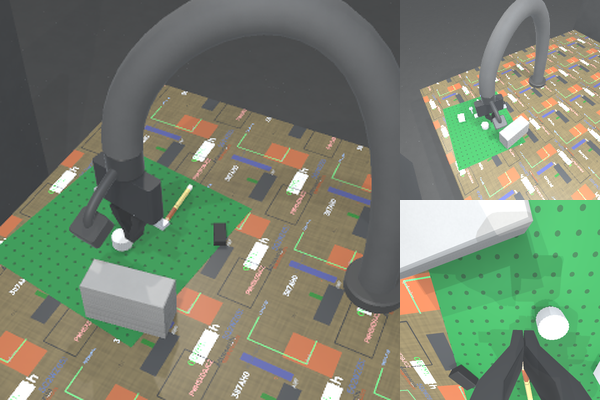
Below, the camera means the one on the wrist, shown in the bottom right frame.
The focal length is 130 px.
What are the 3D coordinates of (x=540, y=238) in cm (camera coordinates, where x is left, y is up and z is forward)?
(-3.6, 5.5, 11.0)

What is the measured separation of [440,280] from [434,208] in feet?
0.33

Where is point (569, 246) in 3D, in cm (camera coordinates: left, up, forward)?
(-6.2, 4.8, 10.9)

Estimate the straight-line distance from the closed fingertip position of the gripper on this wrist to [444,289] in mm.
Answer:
98

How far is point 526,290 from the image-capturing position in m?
0.13

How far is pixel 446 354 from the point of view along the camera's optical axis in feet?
0.61

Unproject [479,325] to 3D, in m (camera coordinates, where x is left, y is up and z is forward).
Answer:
(0.024, -0.030, 0.158)

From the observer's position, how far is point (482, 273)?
131mm

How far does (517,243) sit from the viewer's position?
4.51 inches

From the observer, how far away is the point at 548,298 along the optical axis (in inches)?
5.20

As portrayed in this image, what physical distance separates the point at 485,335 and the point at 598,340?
0.14 metres

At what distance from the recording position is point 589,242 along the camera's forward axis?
0.11 metres

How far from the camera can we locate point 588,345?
15.0 cm

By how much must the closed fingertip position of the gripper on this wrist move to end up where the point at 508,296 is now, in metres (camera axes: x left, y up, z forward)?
(0.009, 0.038, 0.034)

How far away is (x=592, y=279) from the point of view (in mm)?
118

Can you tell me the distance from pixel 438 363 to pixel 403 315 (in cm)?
8.4

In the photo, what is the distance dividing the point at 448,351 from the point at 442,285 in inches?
3.71

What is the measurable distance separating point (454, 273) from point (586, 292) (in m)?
0.14

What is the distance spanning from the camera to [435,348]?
183 millimetres

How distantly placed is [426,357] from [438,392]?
0.08 metres
